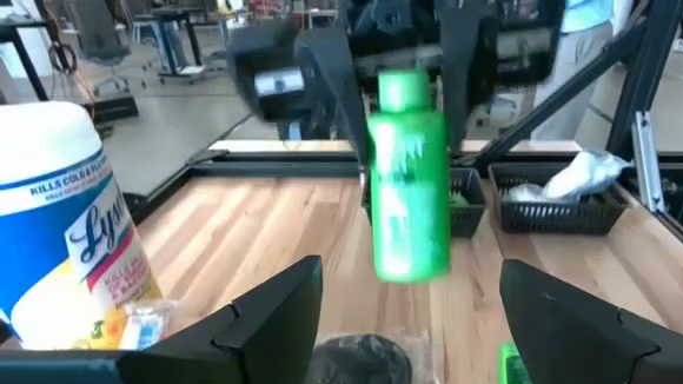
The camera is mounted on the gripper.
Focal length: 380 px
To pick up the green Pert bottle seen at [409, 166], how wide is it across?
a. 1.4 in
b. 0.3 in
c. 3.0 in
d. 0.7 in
a
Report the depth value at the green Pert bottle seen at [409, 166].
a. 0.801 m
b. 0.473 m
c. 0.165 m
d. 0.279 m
c
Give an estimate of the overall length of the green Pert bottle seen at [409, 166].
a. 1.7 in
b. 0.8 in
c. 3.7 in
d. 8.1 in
c
